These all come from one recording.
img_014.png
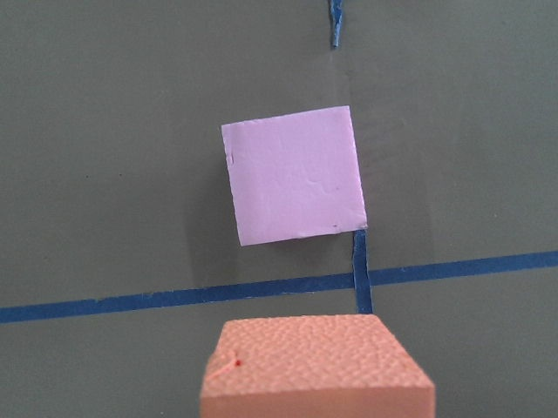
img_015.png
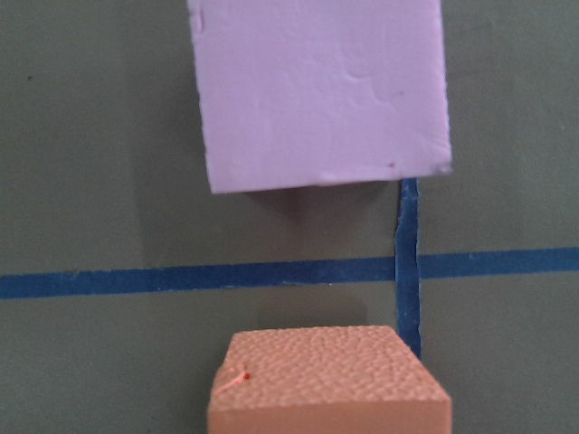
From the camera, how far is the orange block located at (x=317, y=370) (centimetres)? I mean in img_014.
9.1
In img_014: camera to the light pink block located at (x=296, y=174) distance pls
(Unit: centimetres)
19.5
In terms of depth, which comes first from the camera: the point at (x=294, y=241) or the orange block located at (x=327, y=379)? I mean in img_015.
orange block located at (x=327, y=379)
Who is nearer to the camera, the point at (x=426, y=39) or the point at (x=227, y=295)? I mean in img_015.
point at (x=426, y=39)
